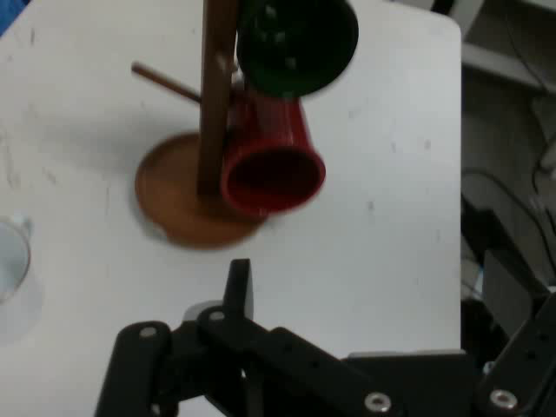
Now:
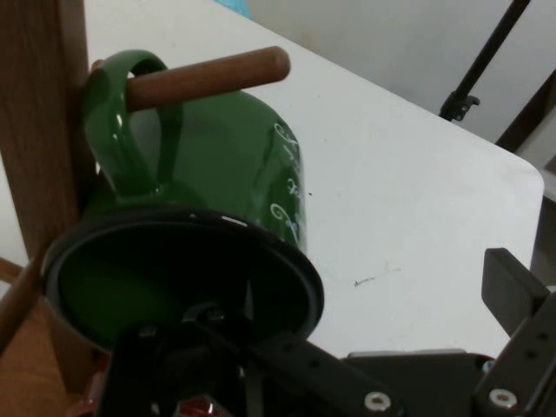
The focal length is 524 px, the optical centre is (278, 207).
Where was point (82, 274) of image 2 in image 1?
[245, 60]
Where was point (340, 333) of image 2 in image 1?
[344, 147]
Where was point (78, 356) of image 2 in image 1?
[213, 153]
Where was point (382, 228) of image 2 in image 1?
[354, 84]
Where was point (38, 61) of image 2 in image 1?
out of view
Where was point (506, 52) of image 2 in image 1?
out of view
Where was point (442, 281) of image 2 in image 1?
[400, 109]
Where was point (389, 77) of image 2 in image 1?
out of view
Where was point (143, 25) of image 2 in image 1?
out of view
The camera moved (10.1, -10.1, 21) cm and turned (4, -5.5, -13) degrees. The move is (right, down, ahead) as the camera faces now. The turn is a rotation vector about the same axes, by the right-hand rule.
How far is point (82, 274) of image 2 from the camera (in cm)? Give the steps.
In image 1: (245, 60)
Lens distortion: small
Without the rotation = (245, 60) rotated by (-4, 5.5, 13) degrees = (324, 100)
Parallax in x = 324 - 82 = 242 px
Pixels from centre = 324 - 278 = 46 px
Depth = (focal length * move right - pixels from centre * move ahead) / parallax = (524 * 10.1 - 46 * 21) / 242 = (5292.4 - 966) / 242 = 4326.4 / 242 = 17.9 cm
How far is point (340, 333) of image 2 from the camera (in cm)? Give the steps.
In image 1: (344, 147)
Lens distortion: small
Without the rotation = (344, 147) rotated by (-4, 5.5, 13) degrees = (403, 205)
Parallax in y = 205 - 333 = -128 px
Pixels from centre = 205 - 207 = -2 px
Depth = (focal length * move down - pixels from centre * move ahead) / parallax = (524 * (-10.1) - (-2) * 21) / (-128) = (-5292.4 - (-42)) / (-128) = -5250.4 / (-128) = 41.0 cm
